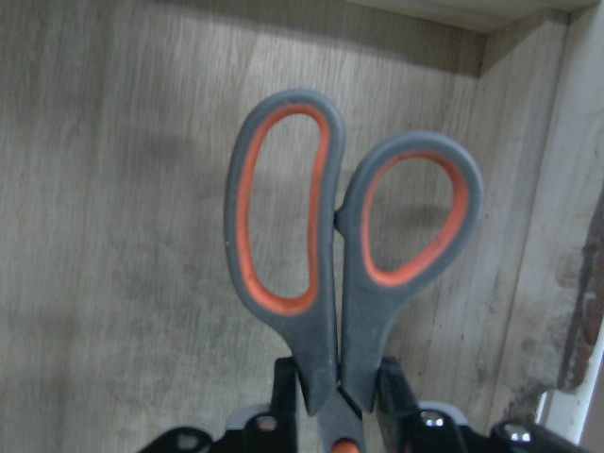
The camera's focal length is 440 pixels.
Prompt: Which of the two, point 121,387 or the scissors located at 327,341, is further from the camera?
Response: point 121,387

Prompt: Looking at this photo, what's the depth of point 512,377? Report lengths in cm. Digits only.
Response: 16.4

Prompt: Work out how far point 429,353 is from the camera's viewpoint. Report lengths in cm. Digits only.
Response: 20.6

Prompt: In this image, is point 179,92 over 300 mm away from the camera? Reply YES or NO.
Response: NO

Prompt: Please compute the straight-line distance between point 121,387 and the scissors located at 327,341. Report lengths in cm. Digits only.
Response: 9.8

